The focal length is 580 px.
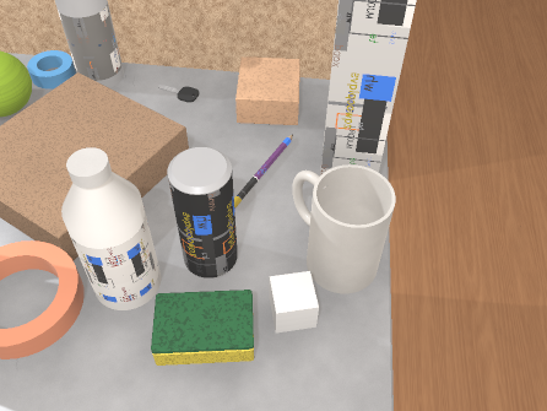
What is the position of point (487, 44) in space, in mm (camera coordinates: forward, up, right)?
(1849, 519, 691)

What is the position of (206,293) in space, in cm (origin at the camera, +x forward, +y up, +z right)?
(52.3, -7.9, -6.0)

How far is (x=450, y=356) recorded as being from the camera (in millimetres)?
1174

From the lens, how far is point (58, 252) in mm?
558

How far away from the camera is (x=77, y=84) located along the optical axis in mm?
683

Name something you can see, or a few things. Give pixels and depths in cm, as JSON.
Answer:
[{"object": "pencil", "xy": [261, 171], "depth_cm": 64.8}, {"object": "can", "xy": [204, 210], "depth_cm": 48.3}, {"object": "key", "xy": [183, 92], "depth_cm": 73.8}, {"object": "sponge", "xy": [202, 328], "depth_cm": 50.2}]

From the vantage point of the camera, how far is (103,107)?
2.160 ft

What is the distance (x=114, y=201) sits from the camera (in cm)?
45.3

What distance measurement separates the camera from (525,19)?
1.946 metres

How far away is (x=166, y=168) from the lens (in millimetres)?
646

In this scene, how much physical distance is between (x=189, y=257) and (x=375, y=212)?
0.180 metres

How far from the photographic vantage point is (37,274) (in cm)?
57.1

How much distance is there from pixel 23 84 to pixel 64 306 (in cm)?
29.9

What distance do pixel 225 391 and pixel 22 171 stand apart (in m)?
0.304
